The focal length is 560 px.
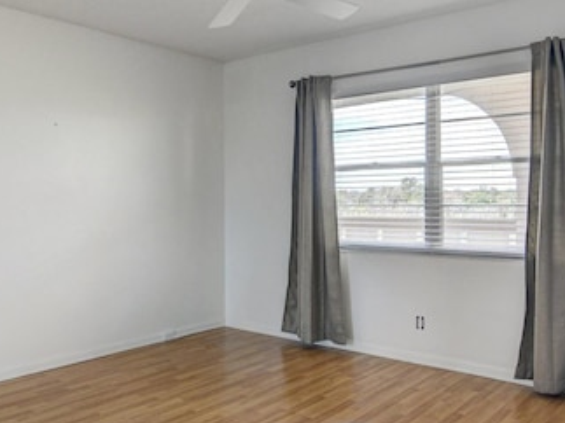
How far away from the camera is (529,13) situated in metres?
3.89

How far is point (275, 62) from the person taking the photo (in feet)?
17.8

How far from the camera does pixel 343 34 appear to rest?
15.8ft

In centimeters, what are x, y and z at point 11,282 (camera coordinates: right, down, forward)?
(-202, 52, 426)

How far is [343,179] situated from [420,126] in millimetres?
877

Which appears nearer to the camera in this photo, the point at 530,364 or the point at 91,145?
the point at 530,364

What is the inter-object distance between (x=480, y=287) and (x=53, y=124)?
353 centimetres

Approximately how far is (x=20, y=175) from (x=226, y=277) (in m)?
2.34

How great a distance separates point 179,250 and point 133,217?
610mm

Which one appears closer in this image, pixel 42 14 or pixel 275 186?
pixel 42 14

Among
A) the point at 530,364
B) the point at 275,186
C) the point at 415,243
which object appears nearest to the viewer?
the point at 530,364

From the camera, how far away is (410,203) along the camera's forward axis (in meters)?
4.57

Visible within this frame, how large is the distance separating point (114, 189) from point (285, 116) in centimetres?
172

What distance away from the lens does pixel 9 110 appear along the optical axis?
4.22 meters

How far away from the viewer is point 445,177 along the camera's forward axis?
4.33 meters

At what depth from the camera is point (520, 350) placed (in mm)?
3880

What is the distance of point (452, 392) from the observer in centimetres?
384

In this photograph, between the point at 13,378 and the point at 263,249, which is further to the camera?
the point at 263,249

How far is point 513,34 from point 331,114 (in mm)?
1606

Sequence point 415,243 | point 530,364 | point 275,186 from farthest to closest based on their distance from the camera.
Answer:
point 275,186, point 415,243, point 530,364

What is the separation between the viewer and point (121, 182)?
16.3 feet

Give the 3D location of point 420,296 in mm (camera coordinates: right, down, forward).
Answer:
(1105, 671, 4480)

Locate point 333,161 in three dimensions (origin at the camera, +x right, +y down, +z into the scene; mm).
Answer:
(449, -443, 4911)
